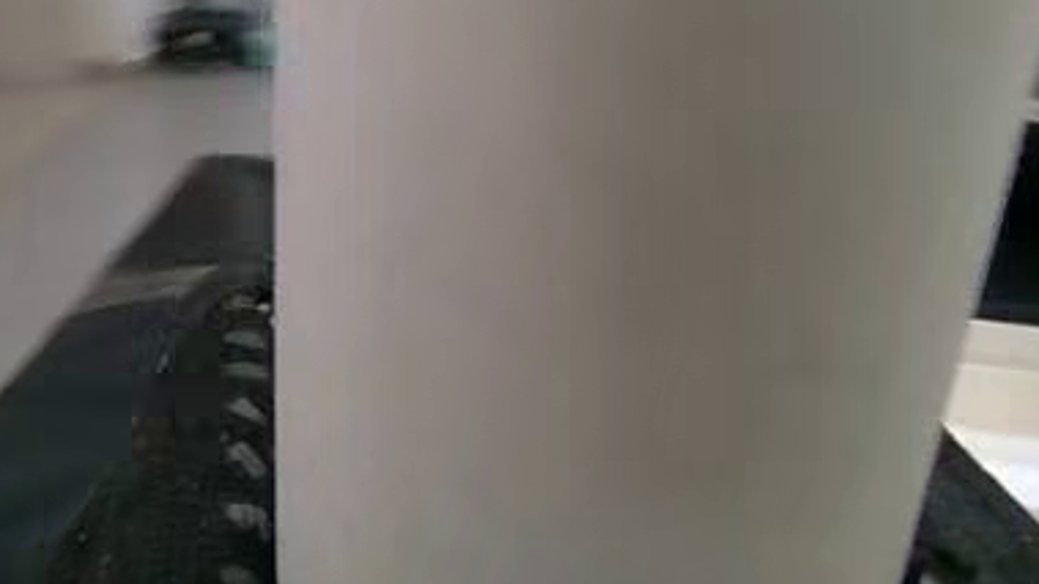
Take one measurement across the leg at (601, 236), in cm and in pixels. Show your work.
Real size: about 3.6 cm
Edges: (277, 229), (990, 245)
Size in pixels = sqrt((990 - 277)^2 + (245 - 229)^2) = 713 px
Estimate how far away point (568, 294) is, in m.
0.050
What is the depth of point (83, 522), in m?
0.063
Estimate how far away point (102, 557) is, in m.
0.060
